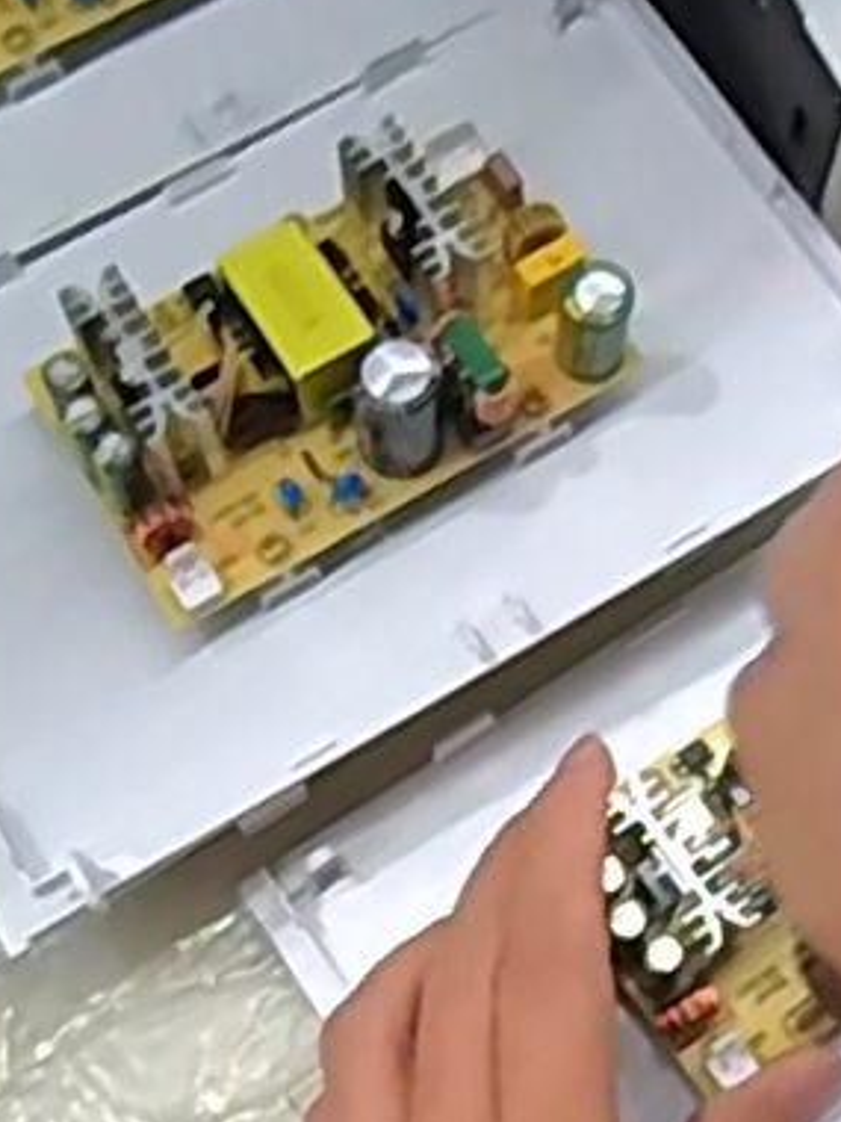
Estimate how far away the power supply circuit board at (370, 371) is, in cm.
33.4
